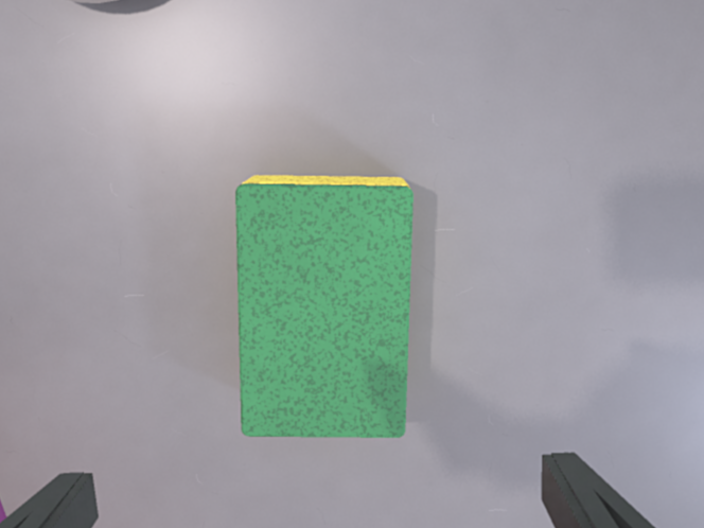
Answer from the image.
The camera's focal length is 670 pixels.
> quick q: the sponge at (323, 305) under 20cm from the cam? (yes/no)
no
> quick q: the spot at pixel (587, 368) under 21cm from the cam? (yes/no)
no
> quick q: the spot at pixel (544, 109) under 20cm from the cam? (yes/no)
no
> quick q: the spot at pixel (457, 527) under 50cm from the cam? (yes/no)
yes
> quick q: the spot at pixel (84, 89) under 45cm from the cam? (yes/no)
yes
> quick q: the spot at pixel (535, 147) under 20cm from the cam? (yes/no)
no
